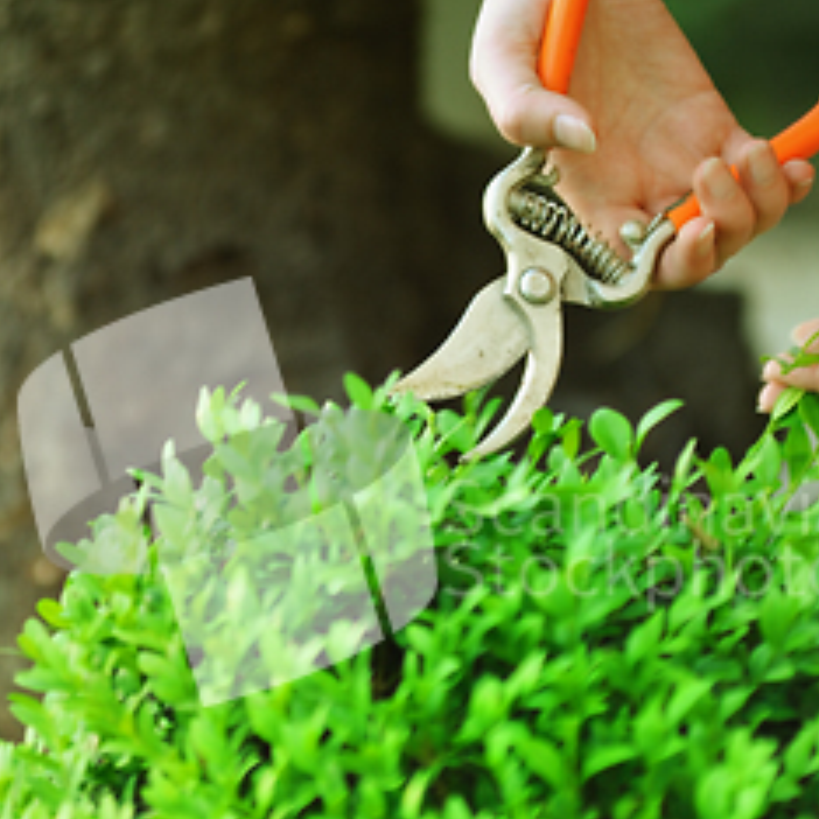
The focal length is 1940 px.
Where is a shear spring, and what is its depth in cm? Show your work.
Pixel: (565, 232)
Opposite edges: (516, 190), (621, 278)
Apparent span = √((621 − 516)² + (278 − 190)²) = 137 px
Physical span ≈ 4.5 cm
Depth = focal length × physical span ÷ apparent span = 1940 × 4.5 ÷ 137 = 63.7 cm
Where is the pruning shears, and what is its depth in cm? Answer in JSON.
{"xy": [565, 239], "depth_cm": 63.2}
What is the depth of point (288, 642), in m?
0.489
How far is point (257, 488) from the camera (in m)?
0.520
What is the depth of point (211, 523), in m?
0.525
